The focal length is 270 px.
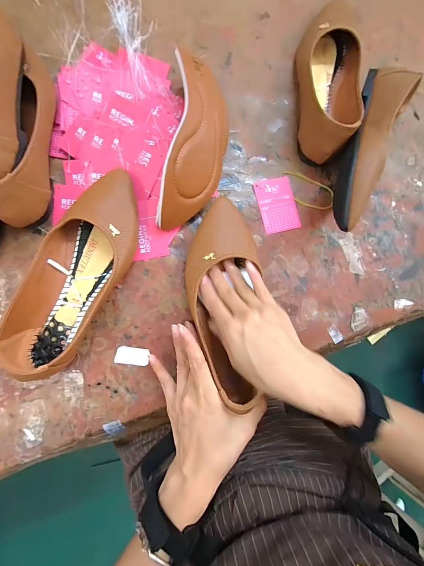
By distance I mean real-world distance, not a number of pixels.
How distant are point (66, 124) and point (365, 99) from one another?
38.9cm

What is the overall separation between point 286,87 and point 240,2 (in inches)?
5.67

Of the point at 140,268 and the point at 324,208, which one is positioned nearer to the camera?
the point at 140,268

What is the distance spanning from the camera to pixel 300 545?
231mm

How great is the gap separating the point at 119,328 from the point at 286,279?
0.747 ft

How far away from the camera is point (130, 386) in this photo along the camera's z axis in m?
0.324

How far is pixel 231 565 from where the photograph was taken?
23.8 cm

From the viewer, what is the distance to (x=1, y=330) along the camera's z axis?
0.859ft

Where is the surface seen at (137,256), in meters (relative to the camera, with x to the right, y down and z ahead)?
(-0.095, -0.034, 0.338)

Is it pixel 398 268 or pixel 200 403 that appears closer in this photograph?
pixel 200 403

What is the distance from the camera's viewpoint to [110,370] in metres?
0.324

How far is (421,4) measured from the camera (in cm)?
44.7

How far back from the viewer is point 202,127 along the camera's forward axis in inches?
12.17

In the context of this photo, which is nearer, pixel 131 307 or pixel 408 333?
pixel 131 307

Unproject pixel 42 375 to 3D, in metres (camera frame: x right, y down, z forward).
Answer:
(-0.184, 0.101, 0.291)

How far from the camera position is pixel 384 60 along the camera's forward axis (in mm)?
434

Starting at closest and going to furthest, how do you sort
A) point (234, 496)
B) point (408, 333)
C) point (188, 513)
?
point (188, 513), point (234, 496), point (408, 333)

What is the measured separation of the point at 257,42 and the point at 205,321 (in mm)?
413

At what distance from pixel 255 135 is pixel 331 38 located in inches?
7.71

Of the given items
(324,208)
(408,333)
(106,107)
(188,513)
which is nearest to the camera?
(188,513)

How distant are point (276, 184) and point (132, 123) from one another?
203mm

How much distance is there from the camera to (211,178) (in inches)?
13.23

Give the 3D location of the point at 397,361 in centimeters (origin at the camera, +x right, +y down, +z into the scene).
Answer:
(74.9, 31.6, 108.0)
